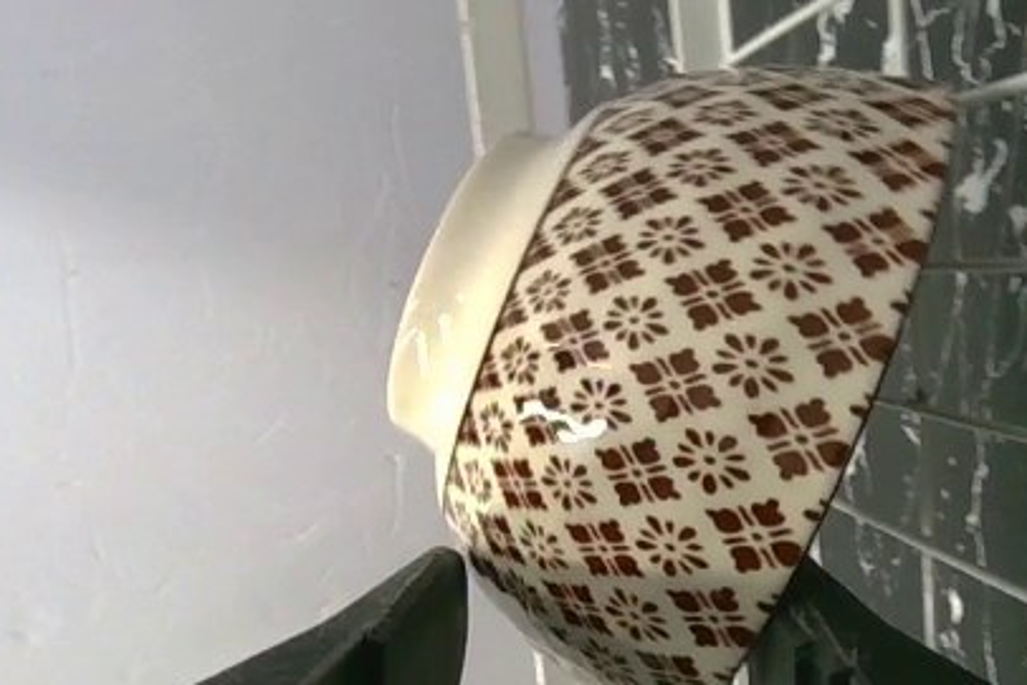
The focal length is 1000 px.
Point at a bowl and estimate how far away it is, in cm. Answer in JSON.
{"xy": [653, 307], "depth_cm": 11.2}
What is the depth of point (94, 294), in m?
0.620
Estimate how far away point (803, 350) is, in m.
0.105
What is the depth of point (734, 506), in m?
0.107
